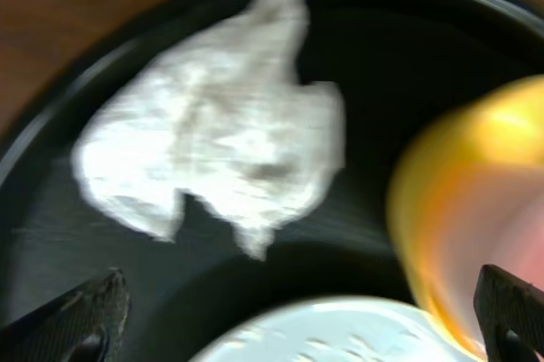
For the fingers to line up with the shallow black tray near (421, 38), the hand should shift 5.6 centimeters right.
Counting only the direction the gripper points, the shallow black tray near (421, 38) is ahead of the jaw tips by 11.4 centimeters.
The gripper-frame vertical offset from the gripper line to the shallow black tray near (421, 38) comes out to 4.3 centimeters up.
